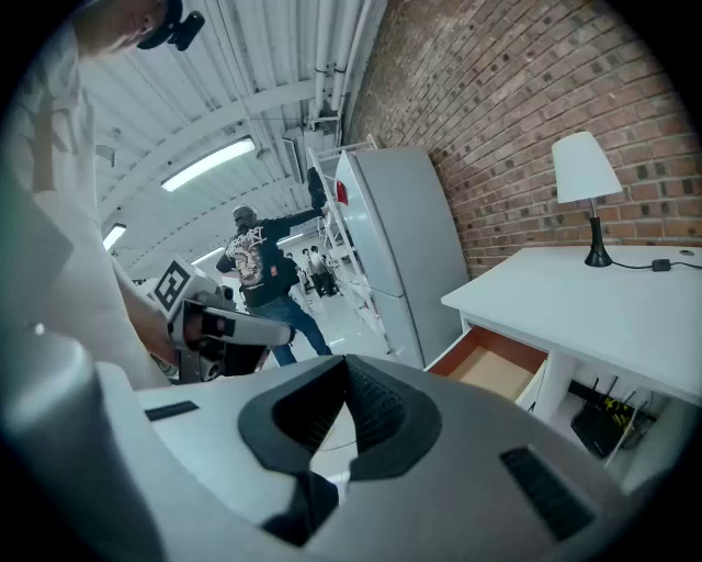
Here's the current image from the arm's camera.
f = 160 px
Would pixel (274, 202) be more than 7 m from the camera in this shot?
no
Guess how far pixel (398, 261) is from the lens.
~0.853 m
is pixel (299, 351) behind pixel (340, 194) depth-wise
yes
If I'm looking through this camera, how far away is pixel (388, 267)?
~0.842 m
Could you work out the distance between pixel (299, 351) and pixel (426, 321)?
~1.797 m
At what distance from the camera does pixel (451, 213) appear?
~0.908 m
How far from the camera would you say pixel (426, 321) is?
~0.911 m
